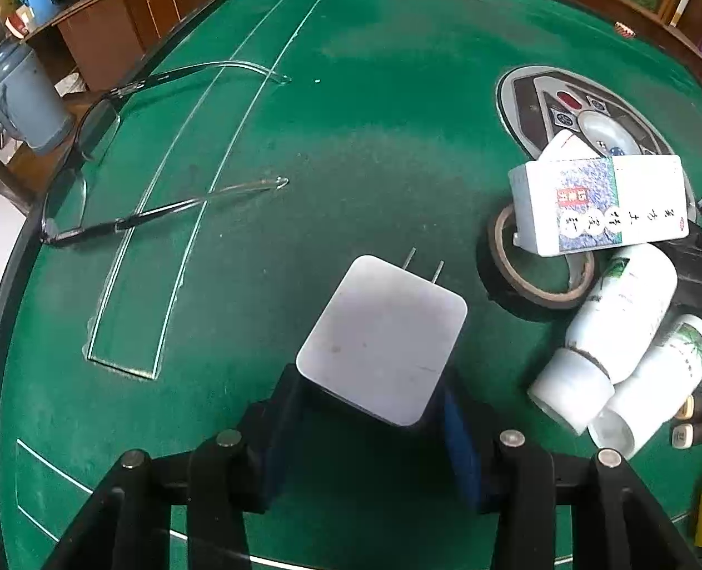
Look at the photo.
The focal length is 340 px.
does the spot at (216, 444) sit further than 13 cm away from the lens No.
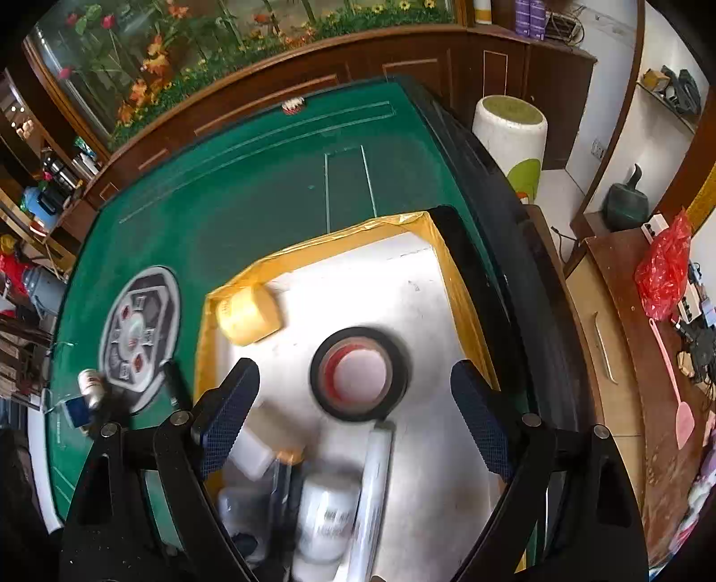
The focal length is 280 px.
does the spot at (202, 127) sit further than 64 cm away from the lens Yes.
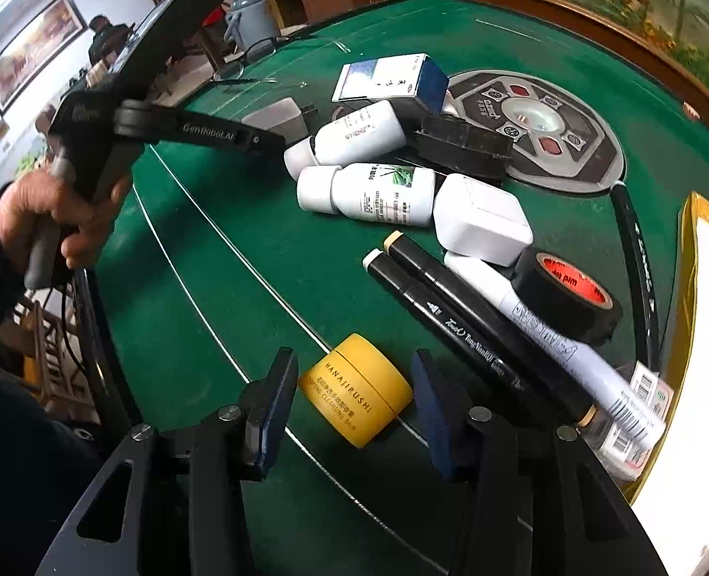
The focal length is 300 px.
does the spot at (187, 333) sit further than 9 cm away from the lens Yes.
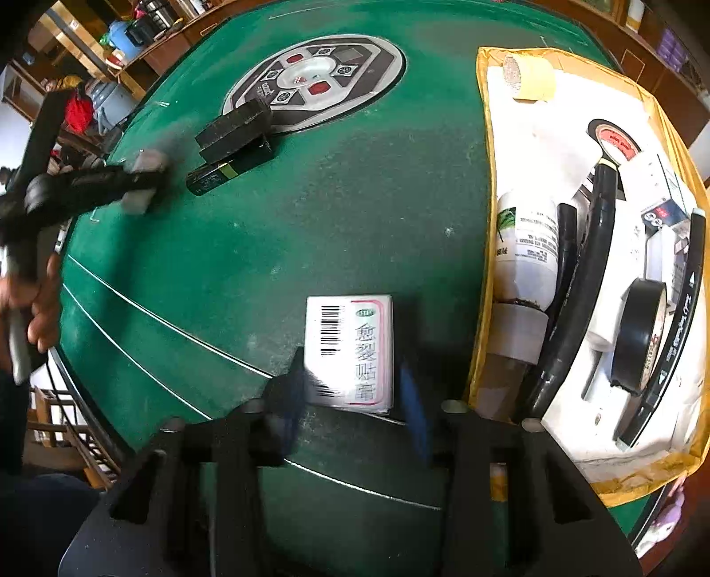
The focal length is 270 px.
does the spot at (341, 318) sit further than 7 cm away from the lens Yes.
